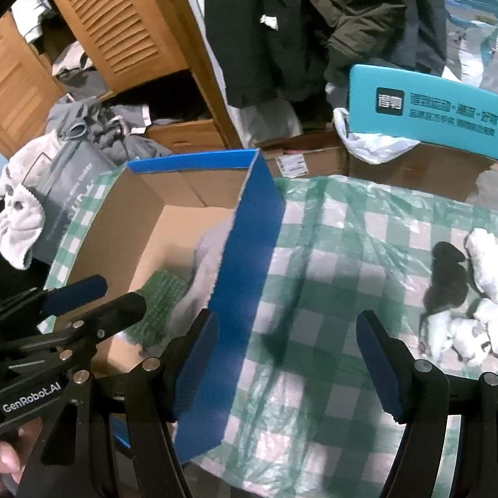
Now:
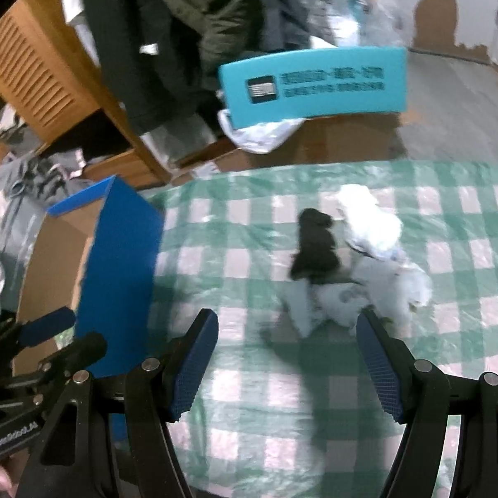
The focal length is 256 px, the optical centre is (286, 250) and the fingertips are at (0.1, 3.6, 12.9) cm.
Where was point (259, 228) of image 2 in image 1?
[395, 248]
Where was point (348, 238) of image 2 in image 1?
[475, 278]
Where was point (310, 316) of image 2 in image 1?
[442, 345]
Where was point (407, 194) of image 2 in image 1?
out of view
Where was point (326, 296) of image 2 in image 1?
[460, 329]
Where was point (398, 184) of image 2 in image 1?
out of view
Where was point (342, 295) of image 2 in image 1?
[473, 331]
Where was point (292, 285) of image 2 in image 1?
[435, 314]
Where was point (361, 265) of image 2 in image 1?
[483, 305]
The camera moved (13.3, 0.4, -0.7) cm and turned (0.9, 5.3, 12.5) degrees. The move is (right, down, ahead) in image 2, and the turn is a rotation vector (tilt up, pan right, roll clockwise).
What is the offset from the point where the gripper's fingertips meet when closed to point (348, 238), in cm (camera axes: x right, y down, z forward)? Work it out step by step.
In image 1: (475, 278)
Lens distortion: too large to triangulate
Estimated depth: about 26.0 cm
Right of the camera = (x - centre x) * depth / focal length = (348 - 286) * 26.0 / 256 = 6.3 cm
Down from the camera = (y - centre y) * depth / focal length = (238 - 250) * 26.0 / 256 = -1.2 cm
From the fingertips = (right, down, depth) - fingertips = (6.3, -1.2, 26.0) - (0.1, 3.6, 12.9) = (6.2, -4.8, 13.1) cm
Is that point where the fingertips would close? no
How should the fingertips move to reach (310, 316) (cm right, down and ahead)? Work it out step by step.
In image 1: (442, 345)
Lens distortion: too large to triangulate
Estimated depth: about 22.9 cm
Right of the camera: about 2.2 cm
Down from the camera: about 6.1 cm
From the fingertips = (right, down, depth) - fingertips = (2.2, 6.1, 22.9) - (0.1, 3.6, 12.9) = (2.1, 2.5, 10.0) cm
Is that point where the fingertips would close? no
